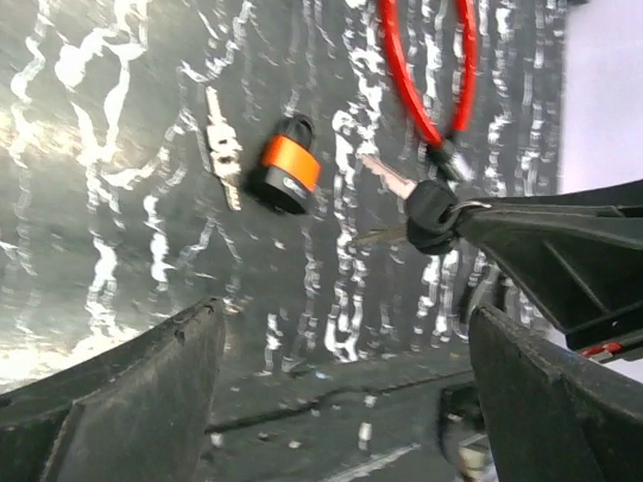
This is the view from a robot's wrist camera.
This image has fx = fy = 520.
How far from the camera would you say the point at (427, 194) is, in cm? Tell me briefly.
Depth: 22.5 cm.
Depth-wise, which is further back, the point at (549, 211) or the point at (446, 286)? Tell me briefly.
The point at (446, 286) is further away.
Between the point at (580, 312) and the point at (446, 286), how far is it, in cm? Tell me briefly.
roughly 33.8 cm
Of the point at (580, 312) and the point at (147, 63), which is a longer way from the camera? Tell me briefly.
The more distant is the point at (147, 63).
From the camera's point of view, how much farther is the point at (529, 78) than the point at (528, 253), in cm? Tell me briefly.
I'd say 50.1 cm.
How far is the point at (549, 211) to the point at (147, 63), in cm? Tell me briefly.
Around 24.4 cm.
